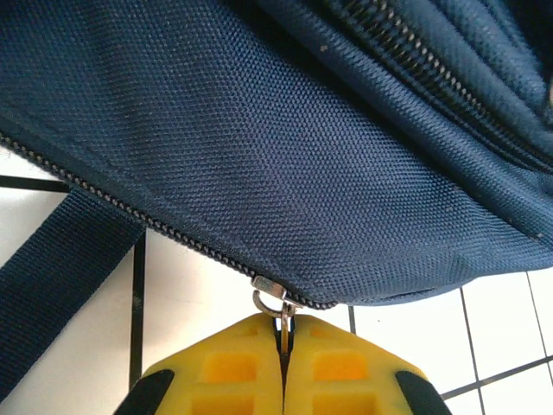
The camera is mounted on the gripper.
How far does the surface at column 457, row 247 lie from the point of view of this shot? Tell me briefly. That's 0.077 m.
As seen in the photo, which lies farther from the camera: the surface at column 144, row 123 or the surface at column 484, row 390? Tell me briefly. The surface at column 484, row 390 sits farther back.
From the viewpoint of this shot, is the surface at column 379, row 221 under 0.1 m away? Yep
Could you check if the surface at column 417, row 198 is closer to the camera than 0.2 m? Yep
